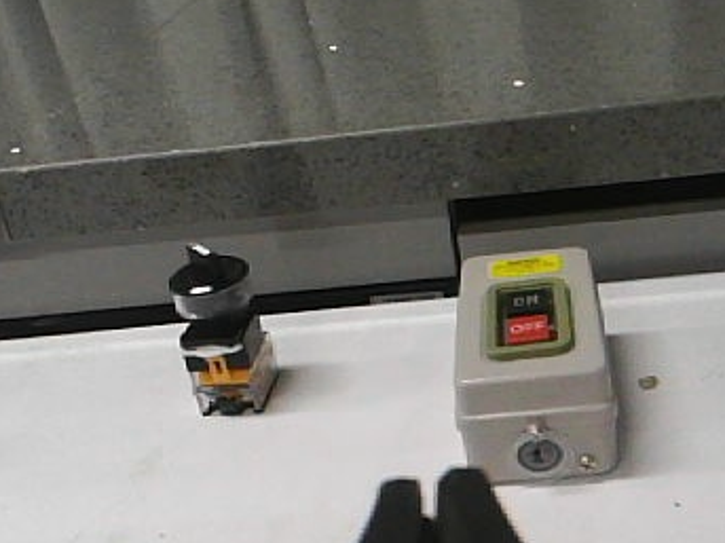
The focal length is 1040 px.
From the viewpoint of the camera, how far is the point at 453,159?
0.49 meters

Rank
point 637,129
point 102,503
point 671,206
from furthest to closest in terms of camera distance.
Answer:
point 671,206 > point 637,129 > point 102,503

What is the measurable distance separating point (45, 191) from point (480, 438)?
0.858ft

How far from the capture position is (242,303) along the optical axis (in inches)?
17.70

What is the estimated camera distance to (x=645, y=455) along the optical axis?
39.4 cm

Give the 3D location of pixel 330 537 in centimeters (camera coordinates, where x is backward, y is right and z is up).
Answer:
(-38.6, -1.2, -9.8)

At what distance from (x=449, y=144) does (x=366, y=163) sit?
0.133 feet

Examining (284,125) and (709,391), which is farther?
(284,125)

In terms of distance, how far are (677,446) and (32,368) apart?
1.053 ft

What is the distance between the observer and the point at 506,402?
372 mm

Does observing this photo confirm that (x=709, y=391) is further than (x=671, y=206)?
No

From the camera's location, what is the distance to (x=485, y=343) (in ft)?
1.28

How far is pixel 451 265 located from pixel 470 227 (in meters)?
0.03

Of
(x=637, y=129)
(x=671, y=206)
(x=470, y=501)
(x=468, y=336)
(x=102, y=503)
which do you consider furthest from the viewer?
(x=671, y=206)

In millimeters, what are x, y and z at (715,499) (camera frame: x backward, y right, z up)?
(-365, 126, -81)

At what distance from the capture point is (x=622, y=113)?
18.26 inches

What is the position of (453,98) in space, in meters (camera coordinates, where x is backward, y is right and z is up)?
(-0.513, 0.045, 0.086)

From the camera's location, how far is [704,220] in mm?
497

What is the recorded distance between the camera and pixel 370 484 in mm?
409

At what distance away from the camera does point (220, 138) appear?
517 mm

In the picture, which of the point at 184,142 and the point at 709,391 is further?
the point at 184,142

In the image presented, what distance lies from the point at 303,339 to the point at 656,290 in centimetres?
17.5

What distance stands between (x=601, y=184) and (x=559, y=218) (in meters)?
0.03
